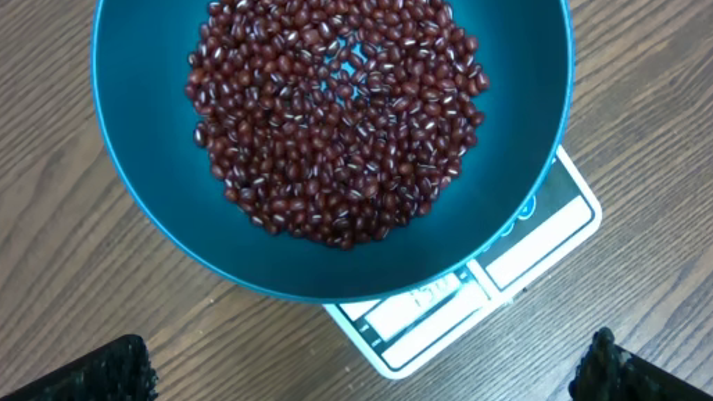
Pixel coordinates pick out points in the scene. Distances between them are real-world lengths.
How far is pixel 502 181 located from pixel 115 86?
0.488 feet

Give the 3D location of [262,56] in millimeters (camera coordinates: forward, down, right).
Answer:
(202, -64, -42)

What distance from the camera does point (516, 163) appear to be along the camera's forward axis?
174 millimetres

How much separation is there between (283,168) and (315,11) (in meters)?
0.073

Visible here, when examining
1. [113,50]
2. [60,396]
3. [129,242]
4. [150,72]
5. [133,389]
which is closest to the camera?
[60,396]

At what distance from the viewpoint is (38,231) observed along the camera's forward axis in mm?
265

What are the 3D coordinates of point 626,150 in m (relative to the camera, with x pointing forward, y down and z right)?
(0.255, -0.029, 0.157)

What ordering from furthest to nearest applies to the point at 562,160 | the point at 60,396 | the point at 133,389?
1. the point at 562,160
2. the point at 133,389
3. the point at 60,396

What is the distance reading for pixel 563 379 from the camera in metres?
0.259

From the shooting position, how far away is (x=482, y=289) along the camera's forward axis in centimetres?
24.3

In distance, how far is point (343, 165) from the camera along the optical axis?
0.674ft

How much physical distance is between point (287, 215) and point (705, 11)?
0.265 metres

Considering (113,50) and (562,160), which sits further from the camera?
(562,160)

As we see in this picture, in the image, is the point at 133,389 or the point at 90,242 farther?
the point at 90,242

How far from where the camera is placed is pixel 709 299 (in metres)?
0.256

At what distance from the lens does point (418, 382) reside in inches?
10.30

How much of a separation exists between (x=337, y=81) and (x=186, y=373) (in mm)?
188

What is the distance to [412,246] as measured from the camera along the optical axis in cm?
18.9

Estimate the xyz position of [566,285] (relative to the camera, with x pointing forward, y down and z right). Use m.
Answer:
(0.258, 0.049, 0.123)

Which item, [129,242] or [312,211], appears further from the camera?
[129,242]

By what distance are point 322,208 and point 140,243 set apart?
128 millimetres

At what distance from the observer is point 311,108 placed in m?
0.210

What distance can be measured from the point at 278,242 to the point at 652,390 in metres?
0.153
